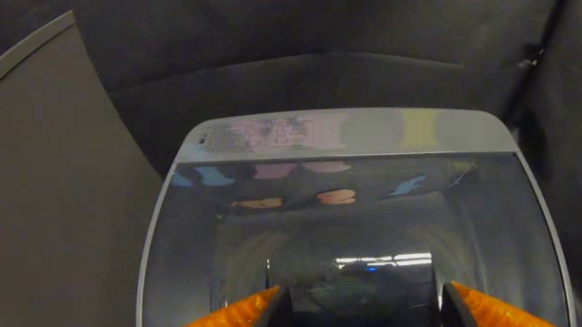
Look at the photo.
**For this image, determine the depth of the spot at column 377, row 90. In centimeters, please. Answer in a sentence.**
Seen from the camera, the spot at column 377, row 90 lies at a depth of 75.0cm.

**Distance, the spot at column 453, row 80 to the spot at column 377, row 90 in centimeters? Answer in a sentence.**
The distance of the spot at column 453, row 80 from the spot at column 377, row 90 is about 21.2cm.

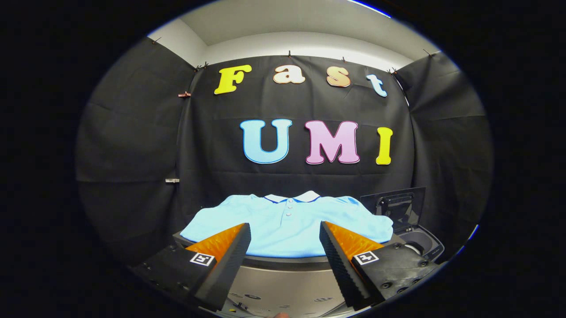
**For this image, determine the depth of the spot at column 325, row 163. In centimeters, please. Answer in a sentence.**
Seen from the camera, the spot at column 325, row 163 lies at a depth of 86.2cm.

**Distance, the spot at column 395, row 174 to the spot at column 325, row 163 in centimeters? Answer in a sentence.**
The distance of the spot at column 395, row 174 from the spot at column 325, row 163 is about 59.1cm.

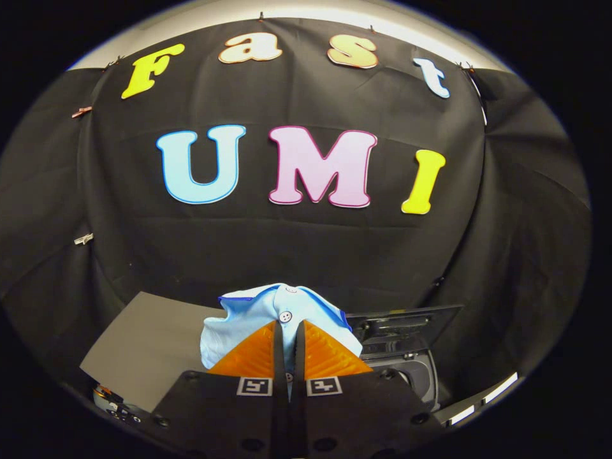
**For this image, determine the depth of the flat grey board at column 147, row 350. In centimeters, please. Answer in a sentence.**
Seen from the camera, the flat grey board at column 147, row 350 lies at a depth of 36.6cm.

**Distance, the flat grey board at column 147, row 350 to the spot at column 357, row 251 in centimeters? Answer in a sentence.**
The distance of the flat grey board at column 147, row 350 from the spot at column 357, row 251 is about 87.0cm.

